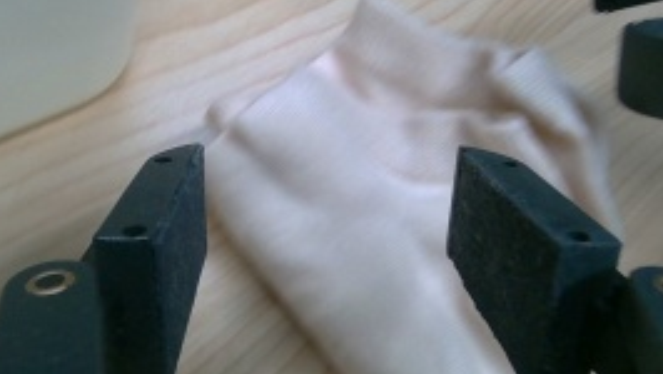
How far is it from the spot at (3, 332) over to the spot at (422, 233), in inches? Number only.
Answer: 3.4
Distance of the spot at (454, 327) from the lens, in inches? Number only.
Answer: 4.5
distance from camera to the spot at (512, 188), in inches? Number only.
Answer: 3.1
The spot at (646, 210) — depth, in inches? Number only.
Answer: 7.5
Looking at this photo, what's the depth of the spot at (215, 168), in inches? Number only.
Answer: 5.1
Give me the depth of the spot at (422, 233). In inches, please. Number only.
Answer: 4.7
